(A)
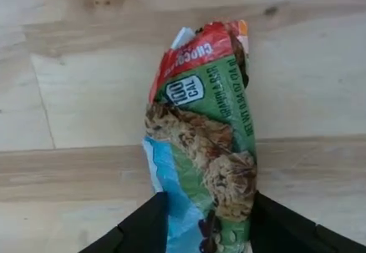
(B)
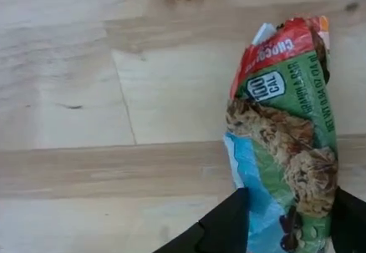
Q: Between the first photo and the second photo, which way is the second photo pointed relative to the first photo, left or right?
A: left
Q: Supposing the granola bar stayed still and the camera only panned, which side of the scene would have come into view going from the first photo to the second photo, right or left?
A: left
